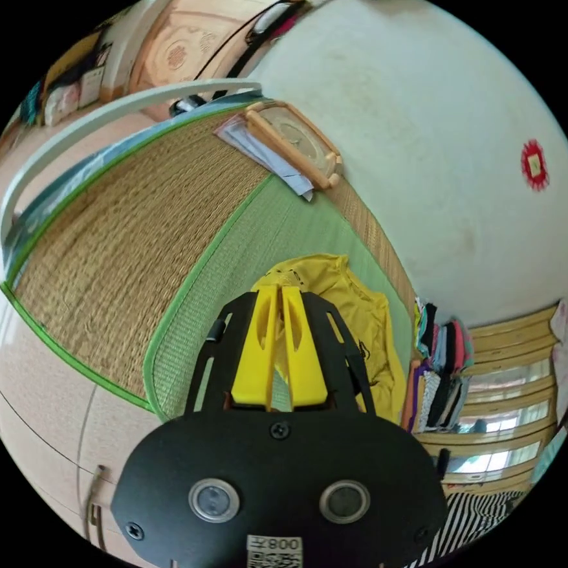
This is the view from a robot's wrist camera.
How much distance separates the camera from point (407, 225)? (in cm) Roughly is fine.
72 cm.
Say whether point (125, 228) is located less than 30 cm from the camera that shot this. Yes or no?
yes
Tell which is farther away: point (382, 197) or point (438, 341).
Point (438, 341), it's more distant.
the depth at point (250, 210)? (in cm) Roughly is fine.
Roughly 32 cm from the viewpoint.
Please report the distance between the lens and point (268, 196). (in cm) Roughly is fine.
Close to 36 cm.
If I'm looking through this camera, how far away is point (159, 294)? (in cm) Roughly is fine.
It's 20 cm away.
